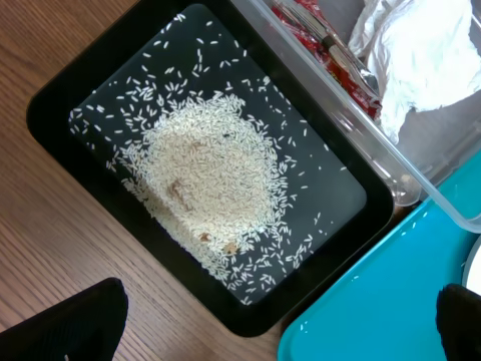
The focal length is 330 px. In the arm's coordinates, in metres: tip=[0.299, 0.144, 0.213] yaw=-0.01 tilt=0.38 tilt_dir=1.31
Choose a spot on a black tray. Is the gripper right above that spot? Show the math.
Black tray: at (248, 320)
Spot straight below the gripper: (259, 197)
Gap right in the image: about -0.011 m
Gap up in the image: about -0.118 m
Image right, in the arm's axes = (cos(yaw), sin(yaw)) = (cos(-0.01), sin(-0.01)) = (1.000, -0.010)
Image up, in the arm's axes = (-sin(yaw), cos(yaw)) = (0.010, 1.000)
Move = gap right * image right + gap up * image up = -0.011 * (1.000, -0.010) + (-0.118) * (0.010, 1.000) = (-0.012, -0.118) m
Target = tip + move = (0.299, 0.144) + (-0.012, -0.118) = (0.287, 0.026) m
Distance to move = sqrt((-0.012)^2 + (-0.118)^2) = 0.119 m
Lined up (within 0.02 m)? 0.119 >= 0.02, so no
